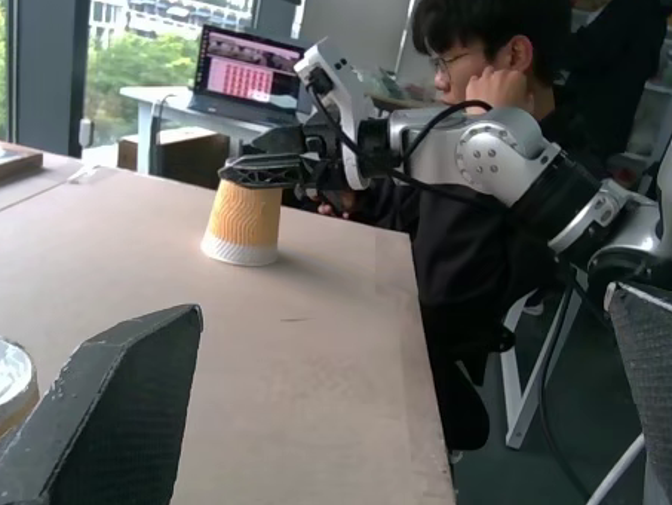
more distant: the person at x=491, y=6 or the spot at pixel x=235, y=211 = person at x=491, y=6
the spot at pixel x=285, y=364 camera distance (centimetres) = 38.9
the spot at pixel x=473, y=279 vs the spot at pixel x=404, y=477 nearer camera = spot at pixel x=404, y=477
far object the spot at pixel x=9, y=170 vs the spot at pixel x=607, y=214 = spot at pixel x=9, y=170
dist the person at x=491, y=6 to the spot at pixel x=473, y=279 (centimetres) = 38.6
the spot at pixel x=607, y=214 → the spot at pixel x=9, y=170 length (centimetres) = 57.0
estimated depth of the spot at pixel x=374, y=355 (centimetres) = 42.6
